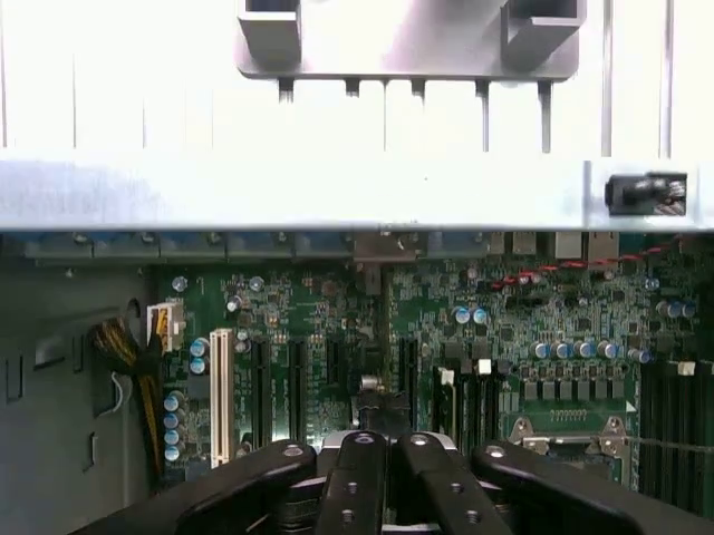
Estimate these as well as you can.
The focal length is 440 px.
Query: Can you tell how far the surface at (232, 31) is from the camera, in cm?
Result: 25.9
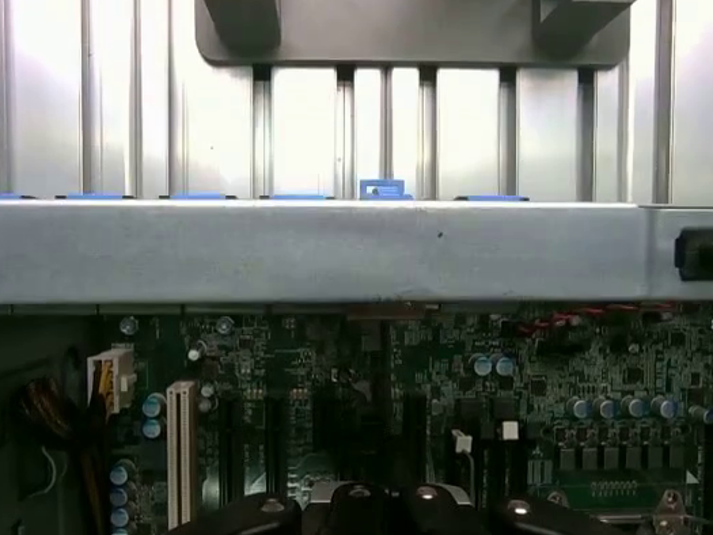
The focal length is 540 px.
Query: Can you tell how far the surface at (122, 427) is from the camera, in cm?
Result: 23.1
